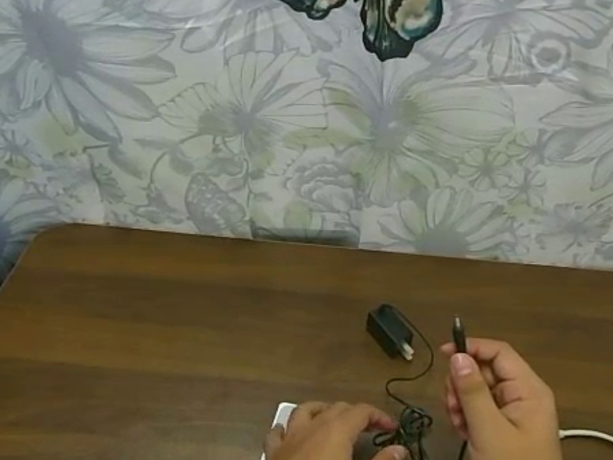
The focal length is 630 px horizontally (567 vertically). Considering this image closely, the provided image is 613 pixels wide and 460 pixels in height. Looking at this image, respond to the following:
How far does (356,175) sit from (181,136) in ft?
0.671

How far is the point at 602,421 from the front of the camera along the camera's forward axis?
0.628 meters

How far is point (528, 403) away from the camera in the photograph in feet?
1.386

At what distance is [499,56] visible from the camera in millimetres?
577

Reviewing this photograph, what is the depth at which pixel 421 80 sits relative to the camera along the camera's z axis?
0.606 meters

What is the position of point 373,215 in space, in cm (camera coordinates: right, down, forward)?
(8.1, -2.0, 75.2)

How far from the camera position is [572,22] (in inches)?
20.96

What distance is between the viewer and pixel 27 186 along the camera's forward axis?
0.780 meters

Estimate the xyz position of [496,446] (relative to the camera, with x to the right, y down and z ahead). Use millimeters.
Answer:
(122, 152, 413)

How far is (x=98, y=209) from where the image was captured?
31.71 inches

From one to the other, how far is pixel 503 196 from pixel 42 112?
514mm

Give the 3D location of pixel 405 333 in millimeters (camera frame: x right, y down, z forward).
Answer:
(107, 121, 684)

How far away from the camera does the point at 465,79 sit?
1.966ft

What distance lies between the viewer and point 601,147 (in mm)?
616
